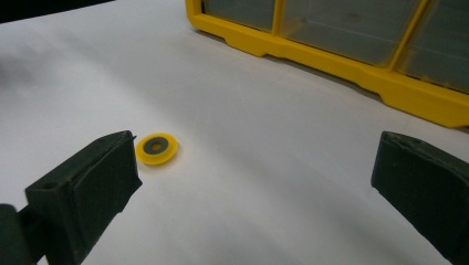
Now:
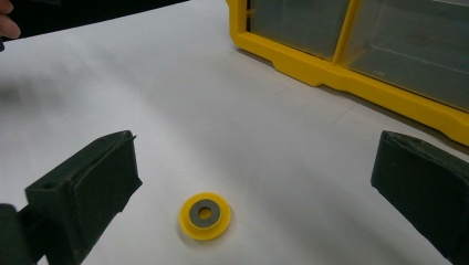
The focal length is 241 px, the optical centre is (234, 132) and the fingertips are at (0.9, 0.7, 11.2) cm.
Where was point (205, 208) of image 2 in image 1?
[157, 143]
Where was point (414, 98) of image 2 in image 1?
[334, 57]
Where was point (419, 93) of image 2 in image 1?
[338, 52]
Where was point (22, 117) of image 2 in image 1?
out of view
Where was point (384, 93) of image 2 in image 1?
[312, 55]
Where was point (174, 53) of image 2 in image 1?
[136, 35]
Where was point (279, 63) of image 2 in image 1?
[230, 39]
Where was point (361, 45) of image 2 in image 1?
[298, 20]
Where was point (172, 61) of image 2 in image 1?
[134, 41]
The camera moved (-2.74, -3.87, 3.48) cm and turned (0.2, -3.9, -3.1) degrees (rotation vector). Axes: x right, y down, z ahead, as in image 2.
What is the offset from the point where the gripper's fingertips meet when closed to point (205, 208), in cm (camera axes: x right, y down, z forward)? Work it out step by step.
Same point in image 1: (157, 143)
Lens distortion: small
Corrected for the turn = (157, 143) rotated by (-0.2, 3.9, 3.1) degrees = (174, 140)
Shift in y = 140 − 208 = -68 px
Pixels from centre = 140 − 132 = 8 px
Depth = (focal length × move down − pixels from centre × move ahead) ÷ shift = (241 × (-3.87) − 8 × 3.48) ÷ (-68) = (-932.67 − 27.84) ÷ (-68) = -960.51 ÷ (-68) = 14.1 cm
Right of the camera = (x − centre x) × depth ÷ focal length = (205 − 234) × 14.1 ÷ 241 = -1.7 cm
Down from the camera = (y − centre y) × depth ÷ focal length = (208 − 132) × 14.1 ÷ 241 = 4.4 cm
Offset = (right, down, depth) − fingertips = (-1.7, 4.4, 14.1) − (0.9, 0.7, 11.2) = (-2.6, 3.7, 2.9) cm
Between the fingers? no
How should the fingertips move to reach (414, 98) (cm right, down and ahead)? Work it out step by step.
Same point in image 1: (334, 57)
Lens distortion: small
Corrected for the turn = (334, 57) rotated by (-0.2, 3.9, 3.1) degrees = (358, 62)
Shift in x = 358 − 414 = -56 px
Pixels from centre = 358 − 234 = 124 px
Depth = (focal length × move right − pixels from centre × move ahead) ÷ shift = (241 × (-2.74) − 124 × 3.48) ÷ (-56) = (-660.34 − 431.52) ÷ (-56) = -1091.86 ÷ (-56) = 19.5 cm
Right of the camera = (x − centre x) × depth ÷ focal length = (414 − 234) × 19.5 ÷ 241 = 14.6 cm
Down from the camera = (y − centre y) × depth ÷ focal length = (98 − 132) × 19.5 ÷ 241 = -2.8 cm
Offset = (right, down, depth) − fingertips = (14.6, -2.8, 19.5) − (0.9, 0.7, 11.2) = (13.7, -3.5, 8.3) cm
Between the fingers? no
